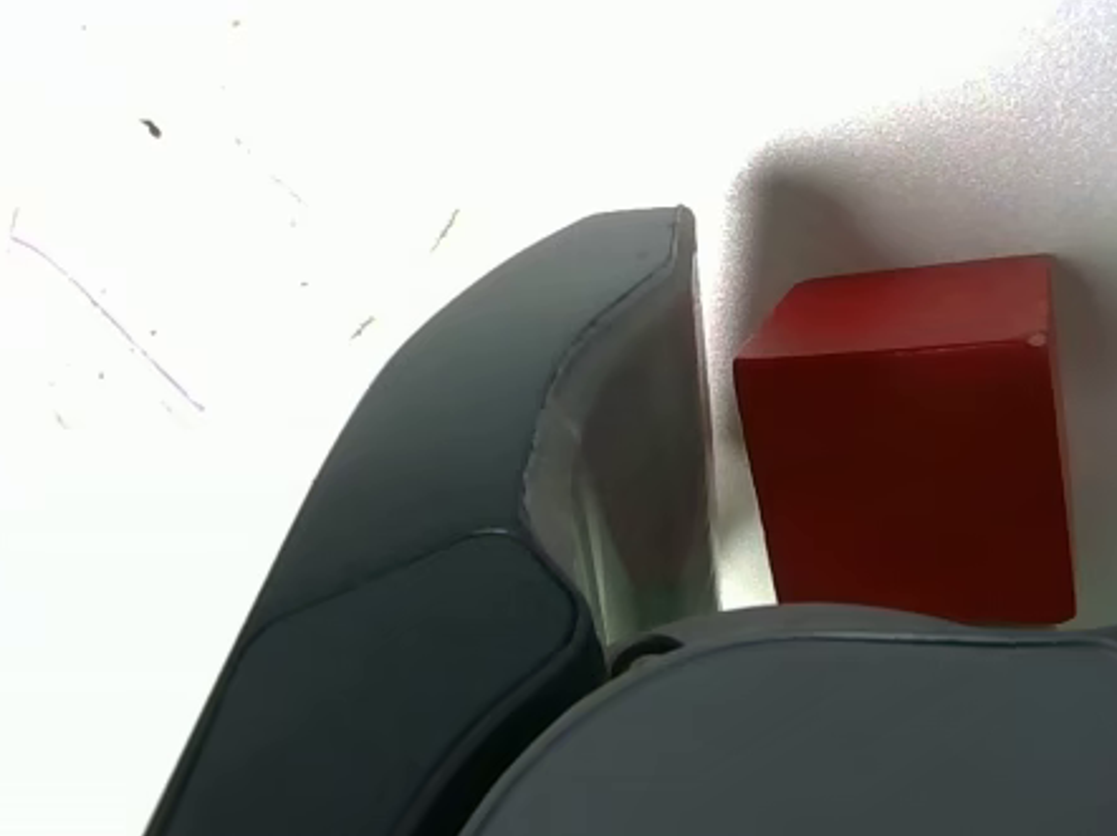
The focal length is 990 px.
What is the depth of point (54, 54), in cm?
20.4
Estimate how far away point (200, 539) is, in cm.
23.7
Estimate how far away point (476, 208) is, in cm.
18.1
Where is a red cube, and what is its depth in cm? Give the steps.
Position in the image: (898, 390)
Edge pixels: (751, 461), (1059, 438)
Size in pixels = √((1059 - 751)² + (461 - 438)²) = 309 px
Actual size ≈ 3.9 cm
Distance from the camera = focal length × actual size / size in pixels = 990 × 3.9 / 309 = 12.5 cm
